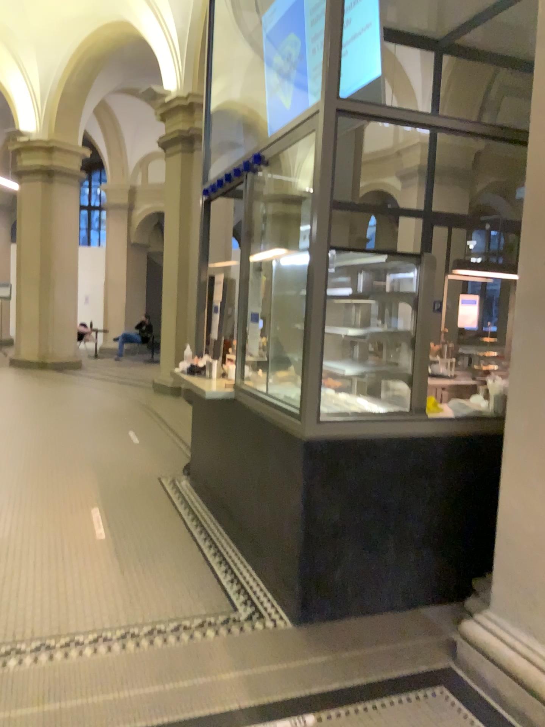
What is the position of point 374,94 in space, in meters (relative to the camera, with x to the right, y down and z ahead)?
(0.55, -1.39, 3.20)

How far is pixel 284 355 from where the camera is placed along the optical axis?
435 centimetres

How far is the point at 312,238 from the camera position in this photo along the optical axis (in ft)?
9.47

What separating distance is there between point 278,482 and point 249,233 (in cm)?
167

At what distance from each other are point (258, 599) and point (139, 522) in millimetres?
1305

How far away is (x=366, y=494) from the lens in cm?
310

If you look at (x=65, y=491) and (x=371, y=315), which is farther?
(x=65, y=491)

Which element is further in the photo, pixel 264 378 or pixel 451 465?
pixel 264 378

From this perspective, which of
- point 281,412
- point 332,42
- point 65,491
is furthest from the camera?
point 65,491

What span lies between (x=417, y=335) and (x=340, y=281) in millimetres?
755

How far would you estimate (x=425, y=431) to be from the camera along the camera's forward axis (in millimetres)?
3137

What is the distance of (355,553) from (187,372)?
5.89ft

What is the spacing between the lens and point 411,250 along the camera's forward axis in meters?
3.29

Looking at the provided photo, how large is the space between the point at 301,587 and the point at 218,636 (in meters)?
0.47

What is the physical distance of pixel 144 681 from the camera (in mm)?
2449

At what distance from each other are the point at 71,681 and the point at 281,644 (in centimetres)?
91

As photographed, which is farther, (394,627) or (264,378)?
(264,378)

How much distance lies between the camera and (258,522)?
3508mm

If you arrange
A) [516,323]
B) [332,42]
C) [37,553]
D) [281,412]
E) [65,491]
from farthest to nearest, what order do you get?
1. [65,491]
2. [37,553]
3. [281,412]
4. [332,42]
5. [516,323]

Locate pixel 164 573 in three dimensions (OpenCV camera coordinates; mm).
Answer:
(-604, 1233, 3424)

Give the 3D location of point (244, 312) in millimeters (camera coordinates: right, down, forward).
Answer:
(-179, -283, 3977)

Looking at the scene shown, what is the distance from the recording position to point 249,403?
3.55 meters

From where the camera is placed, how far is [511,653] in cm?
240
